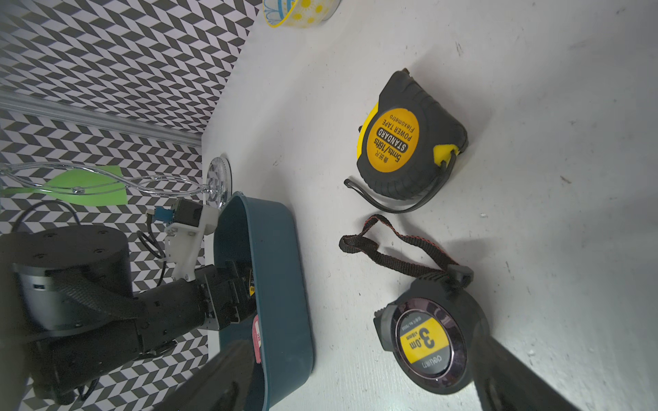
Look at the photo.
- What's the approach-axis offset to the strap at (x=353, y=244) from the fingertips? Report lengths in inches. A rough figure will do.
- 4 inches.
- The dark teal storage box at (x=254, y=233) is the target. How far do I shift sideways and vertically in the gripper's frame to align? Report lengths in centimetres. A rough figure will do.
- 10 centimetres to the left, 4 centimetres down.
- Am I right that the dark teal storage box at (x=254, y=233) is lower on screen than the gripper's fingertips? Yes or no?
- No.
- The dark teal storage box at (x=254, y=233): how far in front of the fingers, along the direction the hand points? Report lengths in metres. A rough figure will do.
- 0.15 metres.
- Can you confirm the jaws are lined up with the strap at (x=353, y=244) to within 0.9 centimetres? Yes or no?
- No.
